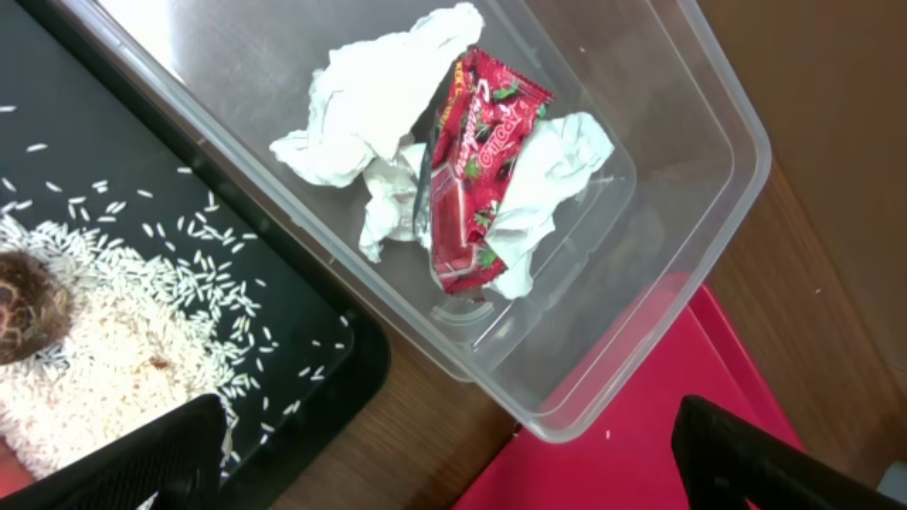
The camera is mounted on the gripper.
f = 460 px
Tell me whether the black tray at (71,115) is left or right of the end effector. left
Tell me whether the red wrapper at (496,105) is left or right of the end effector. right
What's the distance from my viewpoint to the red wrapper? No need to be exact. Spell it out. nine inches
I need the approach-axis distance from the fingertips to the black tray. No need to be exact. Spell it out. five inches
